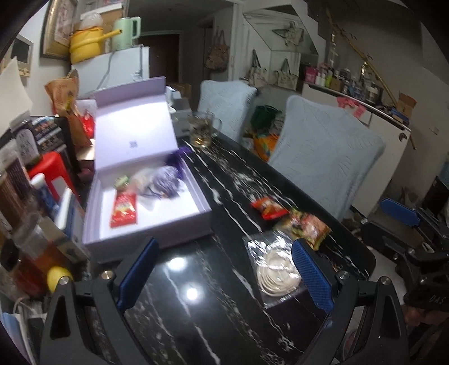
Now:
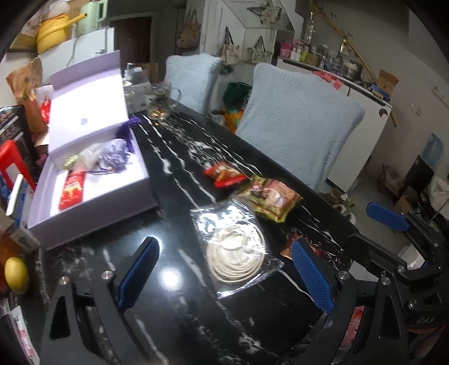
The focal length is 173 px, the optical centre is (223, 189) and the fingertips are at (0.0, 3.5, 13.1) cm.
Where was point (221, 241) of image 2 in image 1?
[269, 263]
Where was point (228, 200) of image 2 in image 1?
[273, 230]
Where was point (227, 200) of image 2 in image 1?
[272, 230]
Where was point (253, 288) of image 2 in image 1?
[291, 301]
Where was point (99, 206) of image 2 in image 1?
[157, 231]
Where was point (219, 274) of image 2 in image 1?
[267, 289]
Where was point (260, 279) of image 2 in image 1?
[297, 293]
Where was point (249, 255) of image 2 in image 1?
[290, 274]
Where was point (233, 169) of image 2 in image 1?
[276, 203]
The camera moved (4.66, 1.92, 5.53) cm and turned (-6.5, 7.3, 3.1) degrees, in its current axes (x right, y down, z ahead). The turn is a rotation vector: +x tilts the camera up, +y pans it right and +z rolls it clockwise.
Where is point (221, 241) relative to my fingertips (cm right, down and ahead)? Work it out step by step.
In image 1: (269, 263)
Lens distortion: too large to triangulate
Estimated depth ≈ 20.9 cm
Right of the camera = (x − centre x) × depth / focal length = (221 − 223) × 20.9 / 173 = -0.2 cm
Down from the camera = (y − centre y) × depth / focal length = (241 − 189) × 20.9 / 173 = 6.3 cm
Offset = (right, down, depth) − fingertips = (-0.2, 6.3, 20.9) − (0.0, 3.5, 13.1) = (-0.2, 2.8, 7.8) cm
Between the fingers? no
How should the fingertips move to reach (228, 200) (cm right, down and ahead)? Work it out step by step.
In image 1: (273, 230)
Lens distortion: too large to triangulate
Estimated depth ≈ 25.0 cm
Right of the camera = (x − centre x) × depth / focal length = (228 − 223) × 25.0 / 173 = 0.7 cm
Down from the camera = (y − centre y) × depth / focal length = (200 − 189) × 25.0 / 173 = 1.6 cm
Offset = (right, down, depth) − fingertips = (0.7, 1.6, 25.0) − (0.0, 3.5, 13.1) = (0.7, -1.9, 11.9) cm
Between the fingers? no
